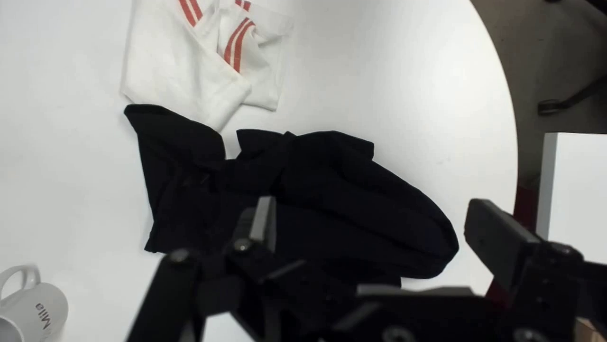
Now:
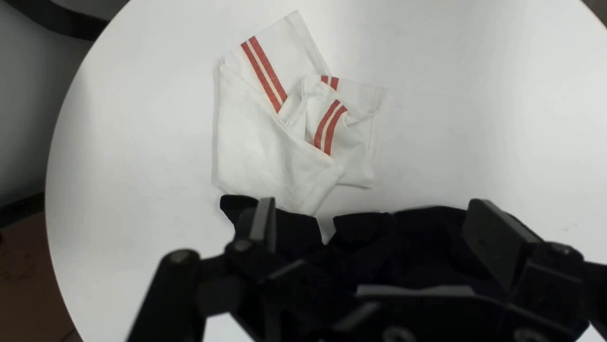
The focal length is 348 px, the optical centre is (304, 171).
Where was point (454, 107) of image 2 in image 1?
[351, 43]
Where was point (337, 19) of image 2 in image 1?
out of view
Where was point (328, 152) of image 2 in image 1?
[237, 68]
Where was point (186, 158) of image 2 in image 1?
[94, 63]
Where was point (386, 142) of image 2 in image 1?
[292, 68]
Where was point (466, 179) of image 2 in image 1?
[360, 109]
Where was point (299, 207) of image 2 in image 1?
[205, 120]
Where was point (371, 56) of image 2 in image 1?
out of view
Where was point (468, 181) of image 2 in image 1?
[361, 111]
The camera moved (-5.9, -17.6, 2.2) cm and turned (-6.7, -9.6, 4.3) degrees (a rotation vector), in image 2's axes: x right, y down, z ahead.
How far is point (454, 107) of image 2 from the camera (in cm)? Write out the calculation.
In image 1: (351, 43)
Lens distortion: small
Corrected for the turn = (351, 43) rotated by (6.7, 9.6, -4.3) degrees = (404, -17)
Disparity in y = -17 - 107 = -124 px
Pixels from centre = -17 - 171 = -188 px
Depth = (focal length * move down - pixels from centre * move ahead) / disparity = (348 * (-17.6) - (-188) * 2.2) / (-124) = (-6124.8 - (-413.6)) / (-124) = -5711.2 / (-124) = 46.1 cm
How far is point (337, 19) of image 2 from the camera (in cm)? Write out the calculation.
In image 1: out of view, so can't triangulate
Depth: about 45.0 cm
